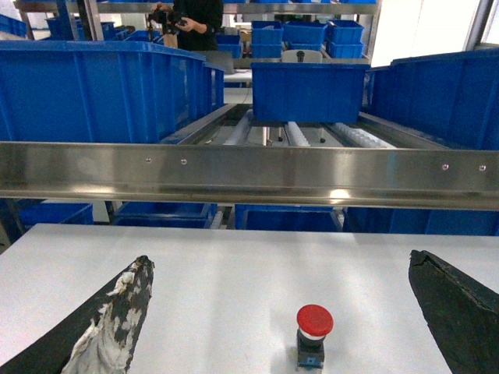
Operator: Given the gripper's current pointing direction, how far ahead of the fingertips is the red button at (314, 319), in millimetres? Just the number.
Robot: 141
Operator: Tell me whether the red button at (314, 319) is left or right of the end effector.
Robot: right
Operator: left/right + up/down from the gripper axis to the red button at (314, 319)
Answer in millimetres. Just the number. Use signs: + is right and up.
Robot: (54, -210)
